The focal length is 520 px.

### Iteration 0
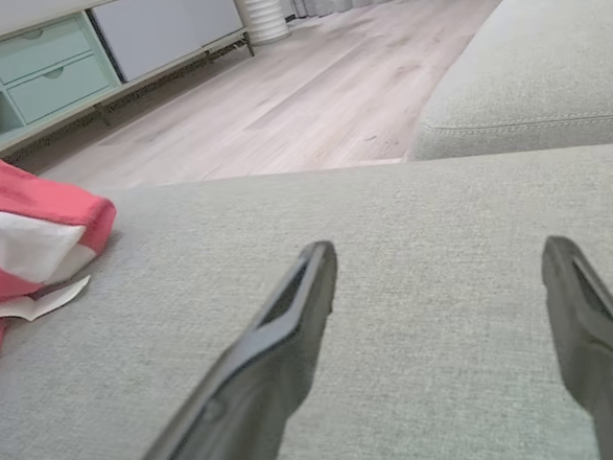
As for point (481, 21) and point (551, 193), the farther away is point (481, 21).
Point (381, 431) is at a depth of 0.2 meters.

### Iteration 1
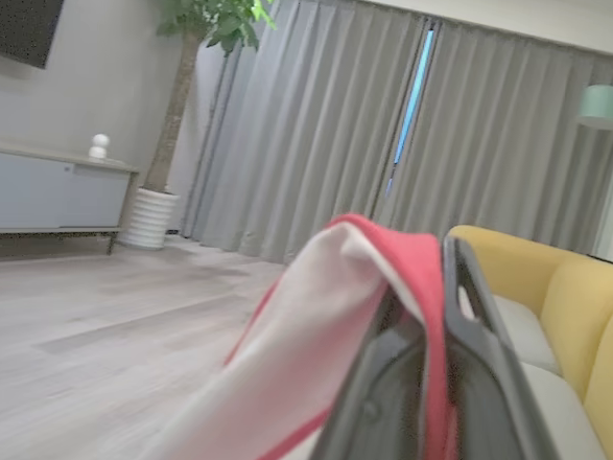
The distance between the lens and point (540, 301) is 2.4 meters.
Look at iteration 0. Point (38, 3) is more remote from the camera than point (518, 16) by 1.7 meters.
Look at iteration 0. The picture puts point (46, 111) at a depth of 2.2 meters.

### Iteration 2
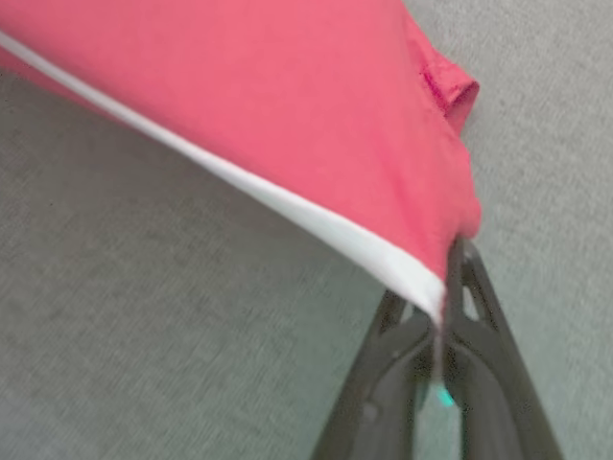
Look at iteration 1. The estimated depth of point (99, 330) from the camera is 2.0 meters.
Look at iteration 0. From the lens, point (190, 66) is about 3.2 meters away.
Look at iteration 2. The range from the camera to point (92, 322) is 0.2 meters.
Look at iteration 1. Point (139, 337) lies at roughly 2.0 meters from the camera.
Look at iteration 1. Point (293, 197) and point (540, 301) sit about 2.0 meters from each other.
